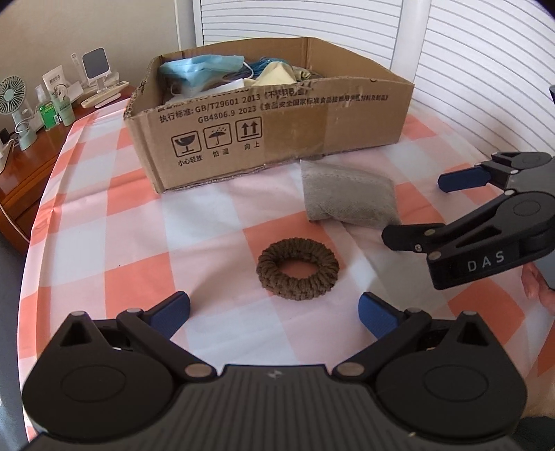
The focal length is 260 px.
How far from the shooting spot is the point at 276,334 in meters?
0.142

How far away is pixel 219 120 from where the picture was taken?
17.1 centimetres

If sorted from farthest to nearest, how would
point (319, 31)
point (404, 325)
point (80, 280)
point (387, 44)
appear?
point (319, 31) → point (387, 44) → point (80, 280) → point (404, 325)

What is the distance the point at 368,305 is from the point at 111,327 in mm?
119

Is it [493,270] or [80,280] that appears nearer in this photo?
[493,270]

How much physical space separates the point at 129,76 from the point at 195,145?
0.854 m

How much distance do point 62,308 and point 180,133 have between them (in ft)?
0.523

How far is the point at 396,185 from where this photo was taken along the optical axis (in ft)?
0.719

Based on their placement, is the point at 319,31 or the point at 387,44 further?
the point at 319,31

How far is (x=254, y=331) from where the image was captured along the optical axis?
0.143 m

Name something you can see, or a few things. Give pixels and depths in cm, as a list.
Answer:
- brown scrunchie (297,269): 16.7 cm
- box (271,139): 19.9 cm
- checked cloth (104,208): 19.9 cm

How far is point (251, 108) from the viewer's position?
0.564 feet

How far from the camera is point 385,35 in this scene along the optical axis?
37.2 cm

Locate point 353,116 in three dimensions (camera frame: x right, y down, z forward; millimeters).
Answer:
(69, -102, 204)

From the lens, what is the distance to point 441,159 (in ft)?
0.808

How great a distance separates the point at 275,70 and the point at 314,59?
160 millimetres

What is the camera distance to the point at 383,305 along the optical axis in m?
0.110

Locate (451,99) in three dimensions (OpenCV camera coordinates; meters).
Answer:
(0.318, -0.240, 0.339)
